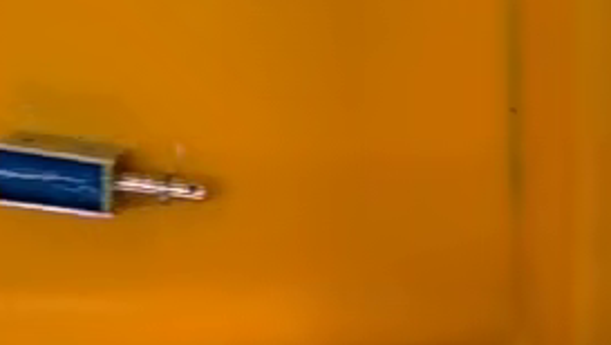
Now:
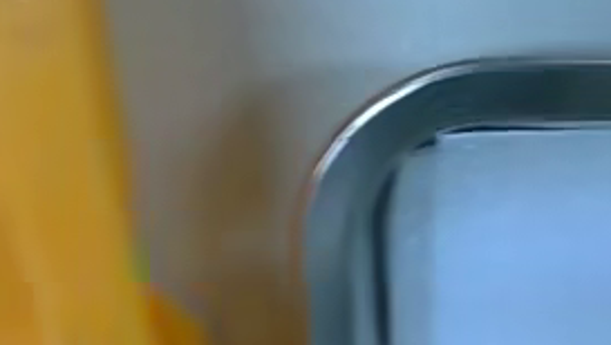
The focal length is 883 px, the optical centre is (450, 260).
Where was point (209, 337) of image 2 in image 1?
hidden
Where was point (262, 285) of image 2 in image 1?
out of view
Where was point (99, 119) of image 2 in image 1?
out of view
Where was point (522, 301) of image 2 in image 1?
out of view
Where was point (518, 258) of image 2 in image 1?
out of view
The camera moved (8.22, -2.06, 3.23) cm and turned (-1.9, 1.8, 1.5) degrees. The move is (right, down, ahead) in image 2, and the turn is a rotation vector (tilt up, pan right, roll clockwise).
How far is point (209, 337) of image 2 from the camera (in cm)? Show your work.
Same point in image 1: hidden, so can't triangulate
Depth by eye: about 21.3 cm
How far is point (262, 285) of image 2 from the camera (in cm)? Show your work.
Same point in image 1: out of view, so can't triangulate
Depth by eye: about 20.8 cm
